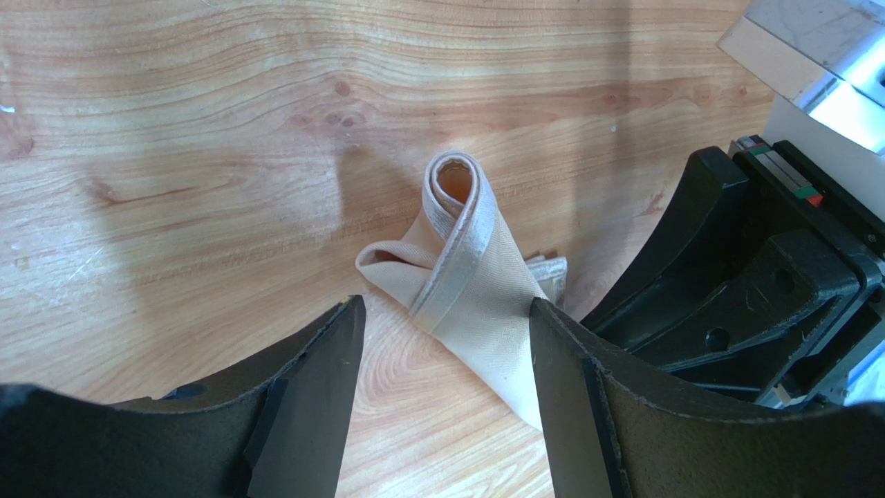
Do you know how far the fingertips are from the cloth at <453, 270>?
From the fingertips, the distance to the cloth at <453, 270> comes to 0.017 meters.
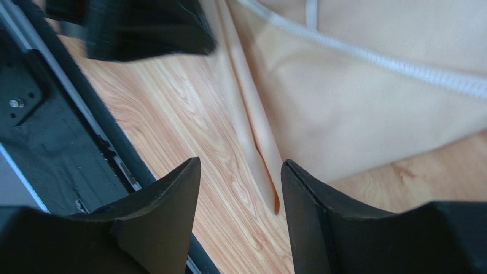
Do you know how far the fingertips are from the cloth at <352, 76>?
From the fingertips, the distance to the cloth at <352, 76> comes to 0.116 meters.
